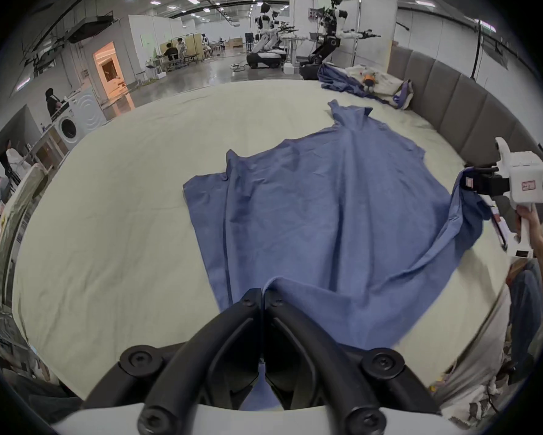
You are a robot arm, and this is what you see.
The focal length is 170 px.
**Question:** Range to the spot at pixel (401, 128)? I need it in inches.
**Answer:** Around 17.9in

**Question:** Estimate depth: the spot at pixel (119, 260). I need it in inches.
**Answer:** Around 7.9in

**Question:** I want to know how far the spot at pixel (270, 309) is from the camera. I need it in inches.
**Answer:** Around 3.2in

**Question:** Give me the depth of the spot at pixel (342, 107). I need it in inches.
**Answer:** Around 18.9in

